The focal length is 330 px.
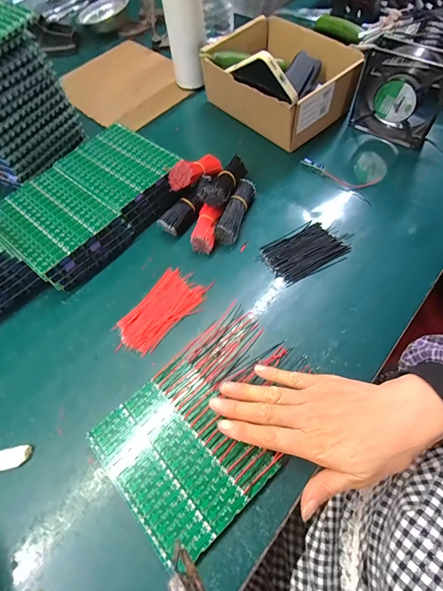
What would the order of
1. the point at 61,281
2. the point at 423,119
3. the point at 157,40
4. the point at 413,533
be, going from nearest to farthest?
the point at 413,533
the point at 61,281
the point at 423,119
the point at 157,40

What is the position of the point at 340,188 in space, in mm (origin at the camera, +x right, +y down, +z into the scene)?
(180, -162, 502)

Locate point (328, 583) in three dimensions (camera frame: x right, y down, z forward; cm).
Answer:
(10.5, 28.3, 32.6)

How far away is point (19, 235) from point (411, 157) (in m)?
0.587

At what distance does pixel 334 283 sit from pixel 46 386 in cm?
35.9

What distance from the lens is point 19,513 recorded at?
1.019ft

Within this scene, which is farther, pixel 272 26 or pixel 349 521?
pixel 272 26

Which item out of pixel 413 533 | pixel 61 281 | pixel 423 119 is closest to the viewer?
pixel 413 533

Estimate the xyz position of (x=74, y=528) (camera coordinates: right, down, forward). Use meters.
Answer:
(-0.133, 0.212, 0.301)

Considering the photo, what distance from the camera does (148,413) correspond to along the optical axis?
339 millimetres

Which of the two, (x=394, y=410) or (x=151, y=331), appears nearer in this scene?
(x=394, y=410)

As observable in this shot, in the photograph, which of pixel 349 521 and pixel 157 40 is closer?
pixel 349 521

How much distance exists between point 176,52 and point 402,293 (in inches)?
21.93

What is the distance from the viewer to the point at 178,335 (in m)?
0.393

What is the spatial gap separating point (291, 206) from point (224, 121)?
0.249m

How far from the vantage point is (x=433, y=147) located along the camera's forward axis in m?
0.512

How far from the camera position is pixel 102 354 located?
15.27 inches

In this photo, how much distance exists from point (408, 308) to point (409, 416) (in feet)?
0.542

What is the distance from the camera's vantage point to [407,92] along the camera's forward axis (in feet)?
1.544

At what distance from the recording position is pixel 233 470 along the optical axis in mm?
308

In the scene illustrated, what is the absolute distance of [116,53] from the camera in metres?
0.738

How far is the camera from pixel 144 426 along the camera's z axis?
0.332m

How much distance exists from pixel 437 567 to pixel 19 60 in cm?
68.5
